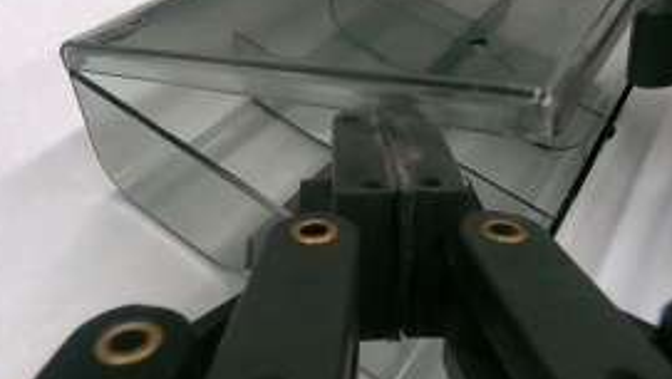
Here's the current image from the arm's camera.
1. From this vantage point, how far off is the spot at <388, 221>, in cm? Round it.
Around 8 centimetres.
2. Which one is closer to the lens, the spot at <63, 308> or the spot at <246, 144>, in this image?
The spot at <63, 308> sits closer.
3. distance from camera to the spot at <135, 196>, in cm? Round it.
About 17 centimetres from the camera.
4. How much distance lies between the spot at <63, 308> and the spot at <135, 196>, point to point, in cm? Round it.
I get 4 centimetres.
